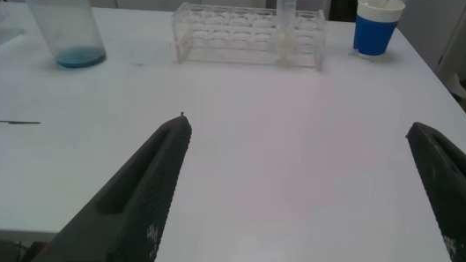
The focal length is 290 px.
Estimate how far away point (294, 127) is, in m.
0.359
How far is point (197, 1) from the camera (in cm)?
131.7
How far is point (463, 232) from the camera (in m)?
0.081
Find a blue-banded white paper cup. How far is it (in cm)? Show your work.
Location: (378, 18)
Opposite edges: (356, 25), (394, 28)
Size in the image = √((394 − 356)² + (28 − 25)²) = 38 px
True size ≈ 6.3 cm
Distance = focal length × true size ÷ size in the image = 290 × 6.3 ÷ 38 = 48.1 cm
